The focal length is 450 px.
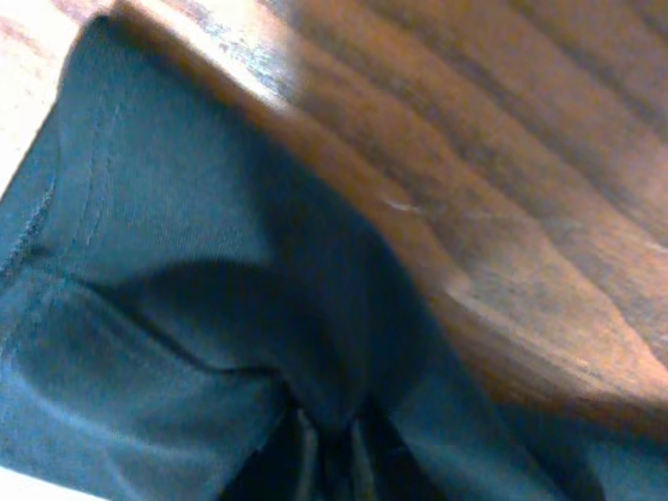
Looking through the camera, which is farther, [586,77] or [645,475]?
[645,475]

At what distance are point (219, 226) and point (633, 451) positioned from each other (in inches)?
4.56

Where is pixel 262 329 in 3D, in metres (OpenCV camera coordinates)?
(-0.016, 0.018, 0.102)

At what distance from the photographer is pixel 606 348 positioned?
0.102 metres

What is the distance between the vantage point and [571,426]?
113 mm

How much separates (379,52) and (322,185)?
26 millimetres

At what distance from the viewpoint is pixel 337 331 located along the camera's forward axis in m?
0.101

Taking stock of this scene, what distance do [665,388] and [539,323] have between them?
0.038 metres

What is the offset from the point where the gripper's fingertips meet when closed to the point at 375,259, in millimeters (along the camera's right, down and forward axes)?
(9, -32, 0)

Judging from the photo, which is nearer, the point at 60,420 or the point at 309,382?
the point at 309,382

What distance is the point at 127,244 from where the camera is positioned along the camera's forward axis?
0.318 ft

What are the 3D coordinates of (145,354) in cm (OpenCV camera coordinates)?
(-4.5, 2.5, 10.8)

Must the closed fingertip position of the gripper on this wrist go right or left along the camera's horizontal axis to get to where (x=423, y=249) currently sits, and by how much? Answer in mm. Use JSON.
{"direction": "right", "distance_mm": 19}

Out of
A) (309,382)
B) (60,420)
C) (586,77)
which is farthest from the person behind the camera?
(60,420)

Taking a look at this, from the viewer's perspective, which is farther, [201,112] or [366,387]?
[366,387]

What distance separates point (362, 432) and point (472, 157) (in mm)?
52

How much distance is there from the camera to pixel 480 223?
90 mm

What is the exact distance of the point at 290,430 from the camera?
0.071m

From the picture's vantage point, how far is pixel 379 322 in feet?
0.330

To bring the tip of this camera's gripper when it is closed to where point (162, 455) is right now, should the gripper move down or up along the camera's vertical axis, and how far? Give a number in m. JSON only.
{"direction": "down", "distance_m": 0.023}

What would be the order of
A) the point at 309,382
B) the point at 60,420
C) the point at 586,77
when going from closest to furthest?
the point at 586,77, the point at 309,382, the point at 60,420

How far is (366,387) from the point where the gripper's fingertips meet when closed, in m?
0.013

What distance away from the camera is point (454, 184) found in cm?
8.7

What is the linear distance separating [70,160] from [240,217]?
0.036 m

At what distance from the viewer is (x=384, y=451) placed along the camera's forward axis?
0.212ft

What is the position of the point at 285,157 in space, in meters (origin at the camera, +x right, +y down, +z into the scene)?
(-0.009, -0.018, 0.087)

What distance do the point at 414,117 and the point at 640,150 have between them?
42 millimetres
